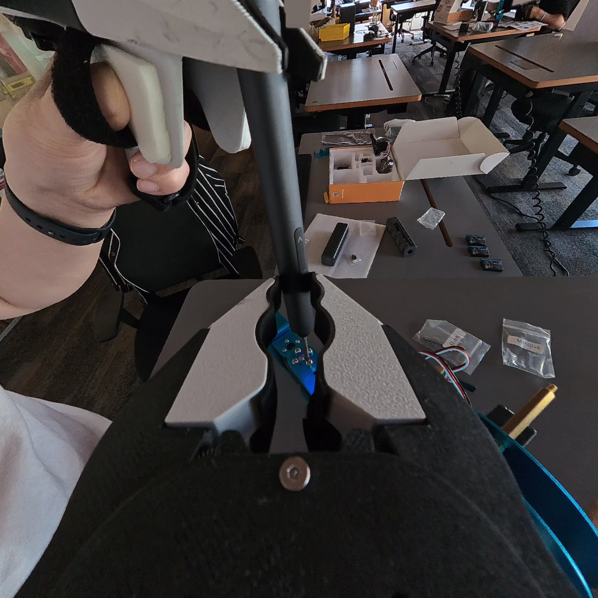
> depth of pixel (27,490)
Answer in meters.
About 0.184 m
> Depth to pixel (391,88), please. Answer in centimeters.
About 175.7 cm
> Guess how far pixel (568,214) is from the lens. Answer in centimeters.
About 170.1 cm
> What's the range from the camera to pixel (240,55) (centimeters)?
About 7.0 cm
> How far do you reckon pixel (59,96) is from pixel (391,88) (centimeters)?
About 229.3 cm
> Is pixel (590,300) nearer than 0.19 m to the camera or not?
Nope
